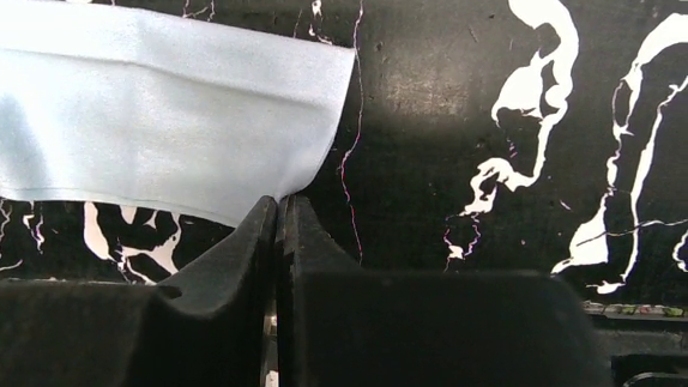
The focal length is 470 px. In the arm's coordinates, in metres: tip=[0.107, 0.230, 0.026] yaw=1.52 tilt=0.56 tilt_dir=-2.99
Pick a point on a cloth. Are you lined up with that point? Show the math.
Cloth: at (84, 102)
Spot straight below the gripper: (283, 195)
Error right in the picture ≈ -0.065 m
Error up in the picture ≈ 0.030 m
Picture right, in the arm's axes = (cos(yaw), sin(yaw)) = (cos(1.52), sin(1.52)) = (0.051, 0.999)
Picture up, in the arm's axes = (-sin(yaw), cos(yaw)) = (-0.999, 0.051)
Move = error right · picture right + error up · picture up = -0.065 · (0.051, 0.999) + 0.030 · (-0.999, 0.051) = (-0.033, -0.063) m
Goal = tip + move = (0.107, 0.230) + (-0.033, -0.063) = (0.074, 0.167) m
Distance to move = √((-0.033)² + (-0.063)²) = 0.071 m
Lined up (within 0.02 m)? 0.071 ≥ 0.02, so no
